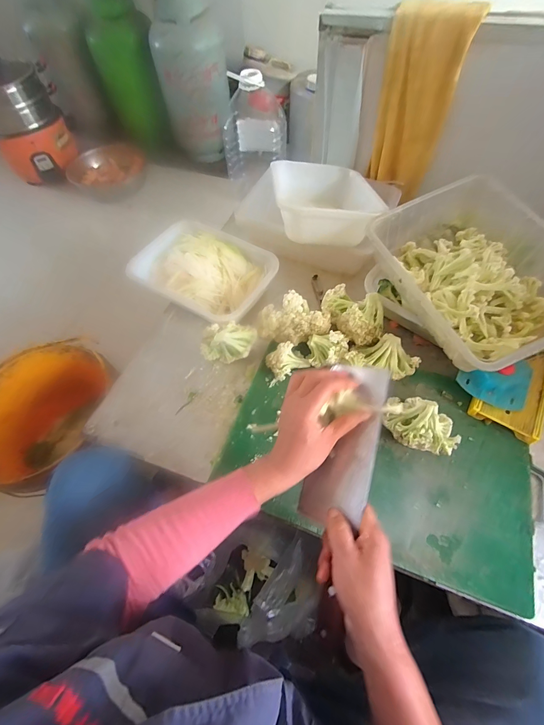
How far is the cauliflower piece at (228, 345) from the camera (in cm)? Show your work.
Edges: (201, 343), (255, 342)
True size ≈ 10.4 cm
Size in pixels = √((255 - 201)² + (343 - 342)²) = 54 px
Focal length ≈ 320 px
Depth = focal length × true size / size in pixels = 320 × 10.4 / 54 = 61.6 cm
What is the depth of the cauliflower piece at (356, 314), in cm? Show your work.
Edges: (328, 290), (376, 341)
True size ≈ 13.0 cm
Size in pixels = √((376 - 328)² + (341 - 290)²) = 70 px
Depth = focal length × true size / size in pixels = 320 × 13.0 / 70 = 59.4 cm
